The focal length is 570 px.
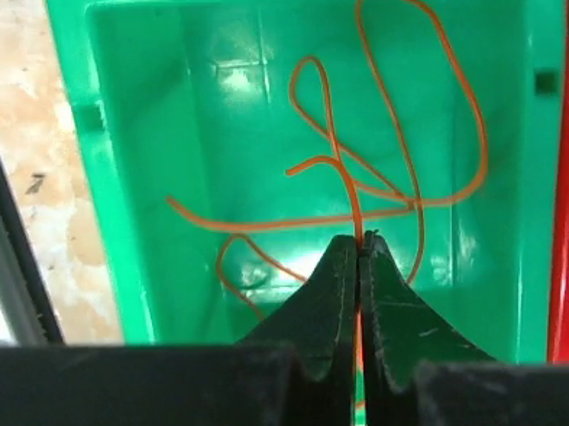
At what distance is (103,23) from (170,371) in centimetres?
12.3

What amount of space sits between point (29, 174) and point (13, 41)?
0.051 meters

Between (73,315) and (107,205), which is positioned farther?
(73,315)

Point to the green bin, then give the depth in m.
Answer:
(543, 16), 0.126 m

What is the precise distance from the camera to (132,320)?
0.540 ft

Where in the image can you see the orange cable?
(355, 199)

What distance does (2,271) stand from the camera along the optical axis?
0.250 metres

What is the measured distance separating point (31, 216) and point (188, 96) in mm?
83

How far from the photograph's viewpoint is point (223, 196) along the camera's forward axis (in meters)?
0.232

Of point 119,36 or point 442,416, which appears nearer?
point 442,416

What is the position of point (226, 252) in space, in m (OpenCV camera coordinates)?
(-0.024, 0.016, 0.244)

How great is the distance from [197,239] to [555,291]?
0.124 meters

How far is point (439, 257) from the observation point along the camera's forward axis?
0.778 ft

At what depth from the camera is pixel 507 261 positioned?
0.161 m

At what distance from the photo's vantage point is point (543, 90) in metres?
0.133

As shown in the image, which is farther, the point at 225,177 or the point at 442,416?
the point at 225,177

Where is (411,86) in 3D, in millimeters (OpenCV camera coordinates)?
(49, -48, 210)

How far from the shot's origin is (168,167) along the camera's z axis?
0.184 metres

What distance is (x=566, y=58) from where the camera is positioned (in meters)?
0.129
